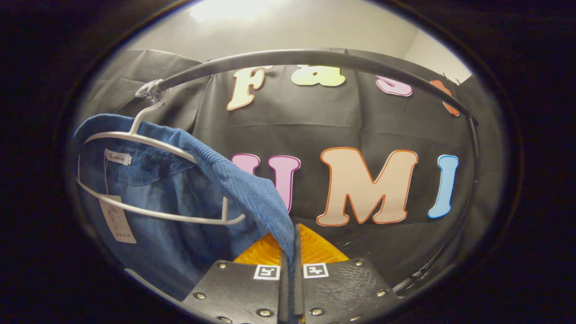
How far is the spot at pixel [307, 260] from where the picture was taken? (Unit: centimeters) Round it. About 7cm.
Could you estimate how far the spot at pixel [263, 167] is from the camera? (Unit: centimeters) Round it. Its depth is about 52cm.
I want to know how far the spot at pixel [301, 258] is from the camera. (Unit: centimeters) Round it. I'd estimate 8cm.
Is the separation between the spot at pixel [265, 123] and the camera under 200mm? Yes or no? No
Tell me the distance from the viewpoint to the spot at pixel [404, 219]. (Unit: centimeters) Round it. Looks like 36cm.
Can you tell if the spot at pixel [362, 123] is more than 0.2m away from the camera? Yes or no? Yes
